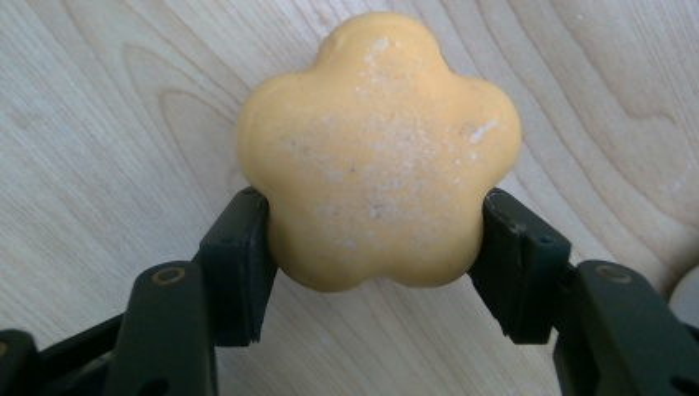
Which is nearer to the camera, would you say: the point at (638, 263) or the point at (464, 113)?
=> the point at (464, 113)
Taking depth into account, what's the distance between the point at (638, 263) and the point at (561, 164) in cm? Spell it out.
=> five centimetres
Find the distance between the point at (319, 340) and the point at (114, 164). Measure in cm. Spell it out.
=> nine centimetres
